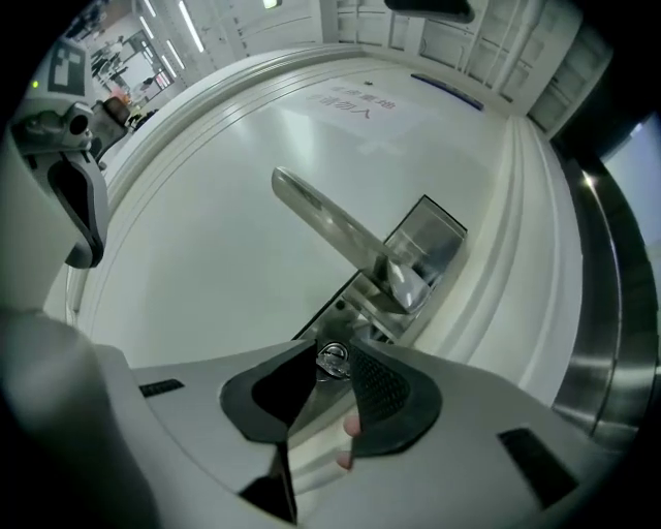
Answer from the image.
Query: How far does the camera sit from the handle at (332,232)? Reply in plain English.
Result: Depth: 0.095 meters.
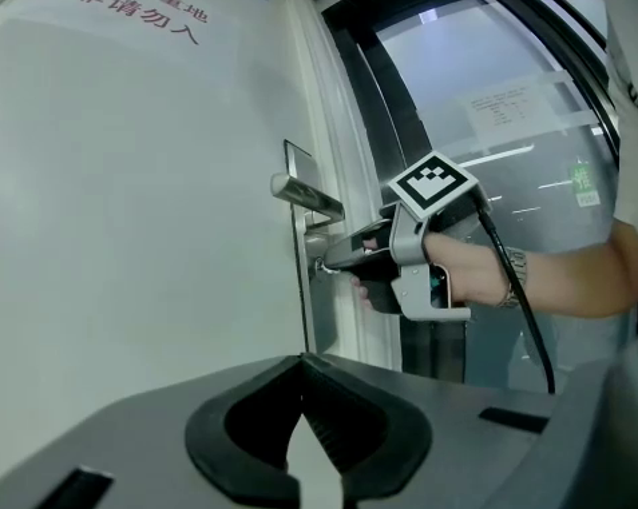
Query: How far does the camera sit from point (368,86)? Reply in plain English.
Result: Depth: 0.708 meters.
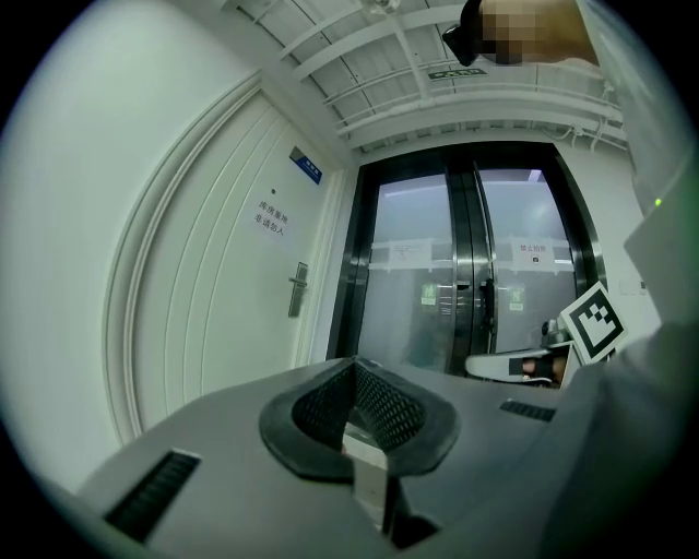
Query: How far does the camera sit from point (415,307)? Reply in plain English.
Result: Depth: 1.070 meters.
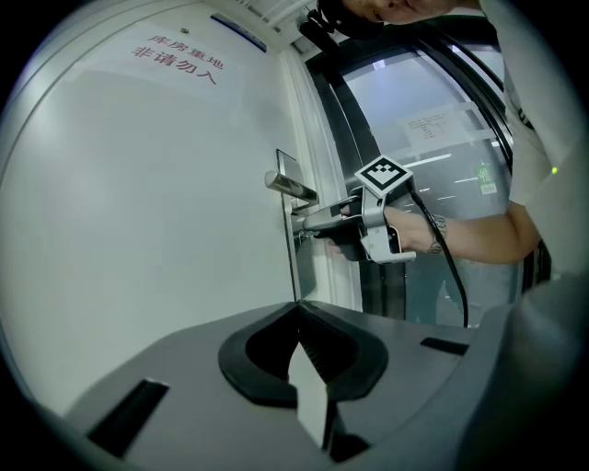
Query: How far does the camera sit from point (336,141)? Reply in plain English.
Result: Depth: 0.669 meters.
